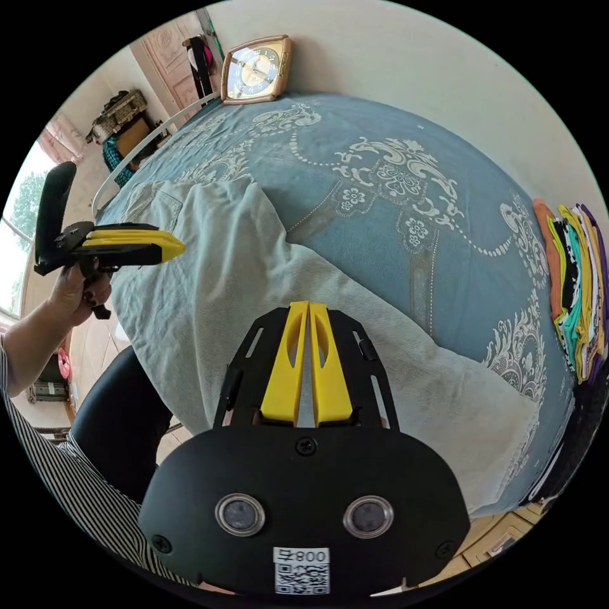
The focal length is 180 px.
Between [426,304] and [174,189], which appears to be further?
[174,189]

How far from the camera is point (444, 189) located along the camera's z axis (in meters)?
0.266

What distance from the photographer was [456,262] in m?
0.232

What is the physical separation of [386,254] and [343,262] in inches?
2.74

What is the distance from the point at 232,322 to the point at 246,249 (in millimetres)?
102

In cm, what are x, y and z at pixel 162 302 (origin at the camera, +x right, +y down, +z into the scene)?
(-24.7, -1.0, 24.5)

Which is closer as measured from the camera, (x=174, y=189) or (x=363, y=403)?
(x=363, y=403)

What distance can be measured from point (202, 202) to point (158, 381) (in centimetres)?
32.6

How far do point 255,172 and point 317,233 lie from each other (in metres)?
0.231

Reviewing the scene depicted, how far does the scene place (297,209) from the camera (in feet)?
0.921

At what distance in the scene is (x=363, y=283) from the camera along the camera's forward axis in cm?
23.9

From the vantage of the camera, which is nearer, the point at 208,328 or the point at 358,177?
the point at 208,328

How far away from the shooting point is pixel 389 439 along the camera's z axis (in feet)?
0.147

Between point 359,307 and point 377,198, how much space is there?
219 mm

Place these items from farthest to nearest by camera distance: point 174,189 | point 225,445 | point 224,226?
point 174,189, point 224,226, point 225,445

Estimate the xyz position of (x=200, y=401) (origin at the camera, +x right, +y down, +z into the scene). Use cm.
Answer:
(-14.3, 12.5, 19.5)

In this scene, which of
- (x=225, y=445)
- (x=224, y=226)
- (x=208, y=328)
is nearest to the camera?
(x=225, y=445)

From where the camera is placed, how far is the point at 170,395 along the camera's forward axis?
197mm

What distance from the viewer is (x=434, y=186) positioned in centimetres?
27.1

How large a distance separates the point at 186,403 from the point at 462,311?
433mm

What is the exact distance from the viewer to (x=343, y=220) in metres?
0.266

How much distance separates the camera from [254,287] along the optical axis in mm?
225

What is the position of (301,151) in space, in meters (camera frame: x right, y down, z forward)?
(-0.012, -0.372, 0.322)
